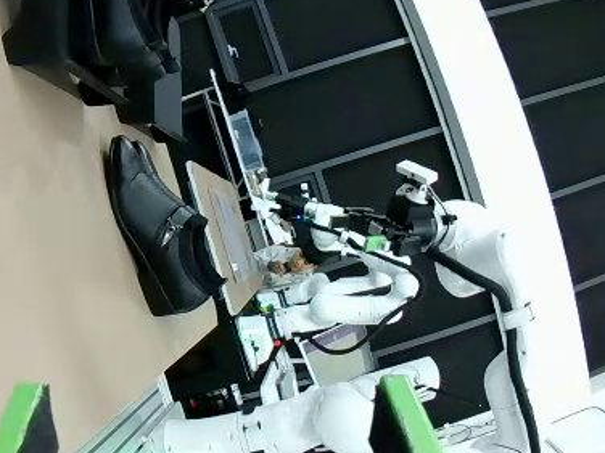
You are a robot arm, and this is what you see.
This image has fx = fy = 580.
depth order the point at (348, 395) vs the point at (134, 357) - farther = point at (348, 395)
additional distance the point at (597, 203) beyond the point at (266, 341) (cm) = 222.4
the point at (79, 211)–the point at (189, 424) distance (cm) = 55.6
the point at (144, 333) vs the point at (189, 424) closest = point at (144, 333)
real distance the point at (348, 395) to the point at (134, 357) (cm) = 44.3
